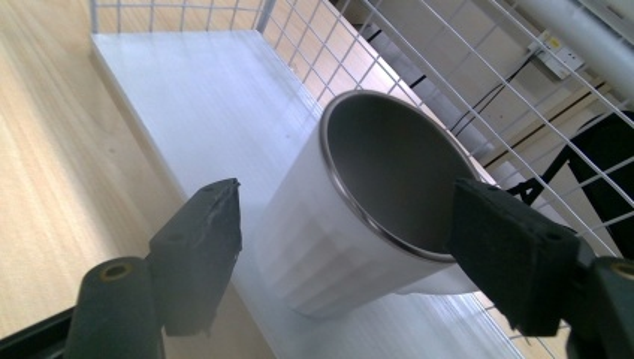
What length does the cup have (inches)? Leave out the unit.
4.7
